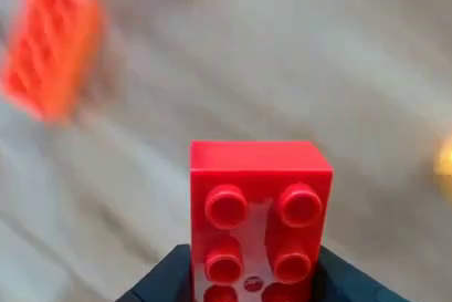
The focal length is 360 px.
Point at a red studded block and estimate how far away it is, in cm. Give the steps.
Pixel: (259, 252)
Edges: (190, 256), (317, 256)
Size in pixels = 317 - 190 = 127 px
True size: about 2.9 cm
Depth = focal length * true size / size in pixels = 360 * 2.9 / 127 = 8.2 cm
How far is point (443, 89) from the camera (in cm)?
15.7
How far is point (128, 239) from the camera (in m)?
0.208
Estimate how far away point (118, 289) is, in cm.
21.4
